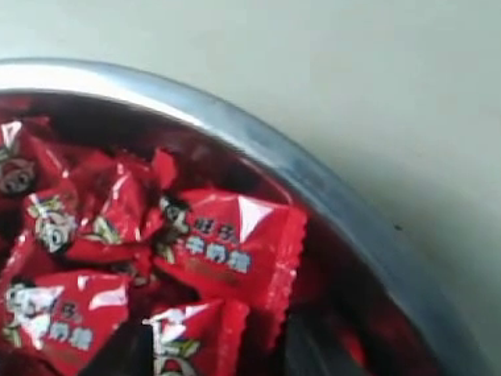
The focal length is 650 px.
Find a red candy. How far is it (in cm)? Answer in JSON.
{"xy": [232, 246], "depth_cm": 13.4}
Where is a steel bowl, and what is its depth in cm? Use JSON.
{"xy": [100, 102], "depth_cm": 14.2}
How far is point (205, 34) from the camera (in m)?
0.18
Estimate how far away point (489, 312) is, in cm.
14.4
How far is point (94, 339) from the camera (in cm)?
14.1
